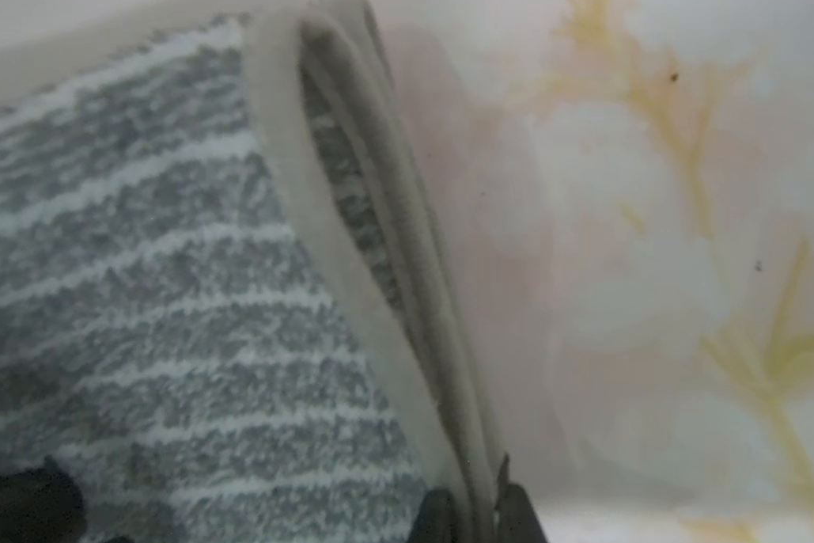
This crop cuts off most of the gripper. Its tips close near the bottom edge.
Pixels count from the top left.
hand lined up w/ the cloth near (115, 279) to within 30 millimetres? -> No.
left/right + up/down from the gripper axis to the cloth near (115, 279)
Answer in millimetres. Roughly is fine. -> 66 millimetres to the left, 35 millimetres up.
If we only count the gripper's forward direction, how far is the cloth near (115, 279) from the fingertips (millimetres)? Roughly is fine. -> ~20 millimetres.
